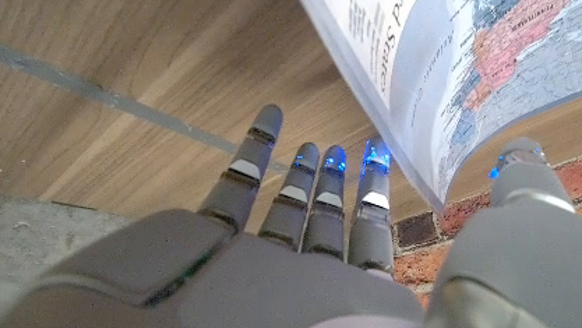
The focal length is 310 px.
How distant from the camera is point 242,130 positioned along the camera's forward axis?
12.54 inches

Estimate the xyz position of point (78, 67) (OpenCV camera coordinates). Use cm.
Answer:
(-13.8, -5.9, 24.8)

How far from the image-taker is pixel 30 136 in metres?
0.309

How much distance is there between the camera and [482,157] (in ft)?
1.316

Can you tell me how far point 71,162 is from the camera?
0.346 meters

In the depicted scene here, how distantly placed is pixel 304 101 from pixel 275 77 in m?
0.037

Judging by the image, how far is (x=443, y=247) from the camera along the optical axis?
21.04 inches

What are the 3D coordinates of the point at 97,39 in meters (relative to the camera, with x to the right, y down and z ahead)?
(-0.117, -0.071, 0.228)

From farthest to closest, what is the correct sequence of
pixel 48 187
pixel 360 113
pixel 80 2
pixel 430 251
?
pixel 430 251
pixel 48 187
pixel 360 113
pixel 80 2

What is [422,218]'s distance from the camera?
0.584 meters

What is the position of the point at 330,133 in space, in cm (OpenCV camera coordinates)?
(4.4, -3.0, 33.2)

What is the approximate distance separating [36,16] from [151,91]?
7.1 cm

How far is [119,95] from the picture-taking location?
27.2cm

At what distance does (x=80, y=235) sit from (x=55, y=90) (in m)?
0.215

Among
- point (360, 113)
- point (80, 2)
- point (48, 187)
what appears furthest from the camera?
point (48, 187)

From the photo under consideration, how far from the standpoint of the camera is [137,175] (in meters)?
0.377

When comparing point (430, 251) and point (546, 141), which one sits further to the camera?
point (430, 251)

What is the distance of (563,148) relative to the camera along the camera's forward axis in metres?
0.397

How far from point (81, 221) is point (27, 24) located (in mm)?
267

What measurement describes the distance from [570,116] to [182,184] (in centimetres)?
48.4

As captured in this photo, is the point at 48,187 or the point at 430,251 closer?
the point at 48,187

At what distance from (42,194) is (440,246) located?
573 millimetres

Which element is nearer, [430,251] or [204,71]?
[204,71]
